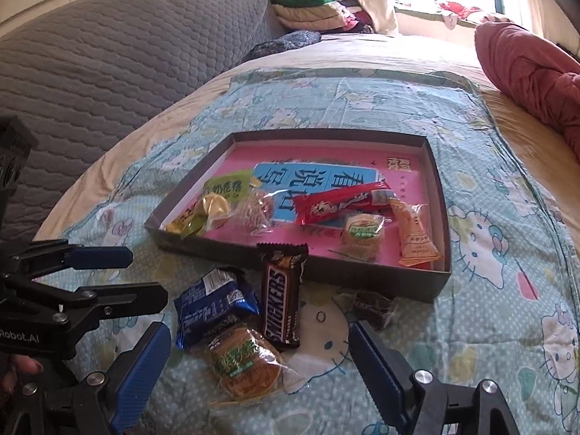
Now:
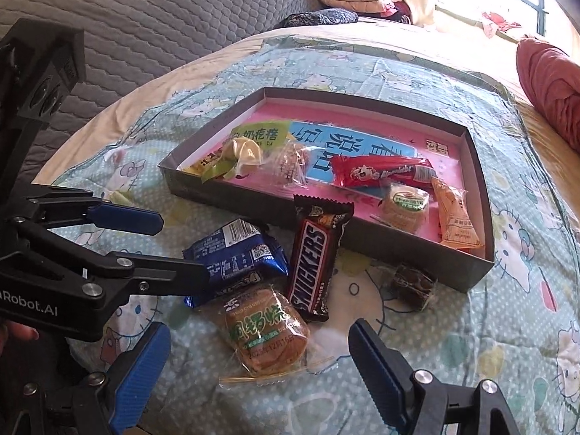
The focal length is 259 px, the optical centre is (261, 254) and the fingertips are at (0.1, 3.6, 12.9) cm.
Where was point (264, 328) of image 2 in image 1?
[241, 360]
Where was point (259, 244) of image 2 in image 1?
[232, 290]
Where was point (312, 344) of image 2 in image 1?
[286, 369]
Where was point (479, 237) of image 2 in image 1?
[438, 249]
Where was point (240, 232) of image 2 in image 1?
[217, 280]
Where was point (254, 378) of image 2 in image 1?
[238, 402]
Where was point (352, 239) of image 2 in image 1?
[315, 273]
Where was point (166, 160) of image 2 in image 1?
[150, 220]
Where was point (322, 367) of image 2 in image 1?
[297, 388]
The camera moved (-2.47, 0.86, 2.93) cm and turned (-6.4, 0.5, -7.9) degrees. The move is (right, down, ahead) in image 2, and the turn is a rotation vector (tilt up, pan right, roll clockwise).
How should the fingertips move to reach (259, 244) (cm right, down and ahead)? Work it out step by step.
Same point in image 1: (232, 290)
Lens distortion: small
Without the rotation = (232, 290) rotated by (6.4, -0.5, 7.9) degrees = (227, 257)
Shift in x = 227 - 259 = -32 px
Pixels from centre = 227 - 261 = -34 px
Depth = (focal length × move right - pixels from centre × move ahead) / shift = (259 × (-2.47) - (-34) × 2.93) / (-32) = (-639.73 - (-99.62)) / (-32) = -540.11 / (-32) = 16.9 cm
Right of the camera = (x - centre x) × depth / focal length = (259 - 261) × 16.9 / 259 = -0.1 cm
Down from the camera = (y - centre y) × depth / focal length = (244 - 254) × 16.9 / 259 = -0.7 cm
Offset = (right, down, depth) - fingertips = (-0.1, -0.7, 16.9) - (0.1, 3.6, 12.9) = (-0.2, -4.3, 4.0) cm
Is that point where the fingertips would close? no
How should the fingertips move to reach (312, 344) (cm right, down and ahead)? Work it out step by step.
Same point in image 1: (286, 369)
Lens distortion: small
Without the rotation = (286, 369) rotated by (6.4, -0.5, 7.9) degrees = (269, 338)
Shift in x = 269 - 312 = -43 px
Pixels from centre = 269 - 261 = 8 px
Depth = (focal length × move right - pixels from centre × move ahead) / shift = (259 × (-2.47) - 8 × 2.93) / (-43) = (-639.73 - 23.44) / (-43) = -663.17 / (-43) = 15.4 cm
Right of the camera ≈ 3.2 cm
Down from the camera ≈ 5.6 cm
Offset = (right, down, depth) - fingertips = (3.2, 5.6, 15.4) - (0.1, 3.6, 12.9) = (3.1, 2.0, 2.5) cm
Is that point where the fingertips would close? no
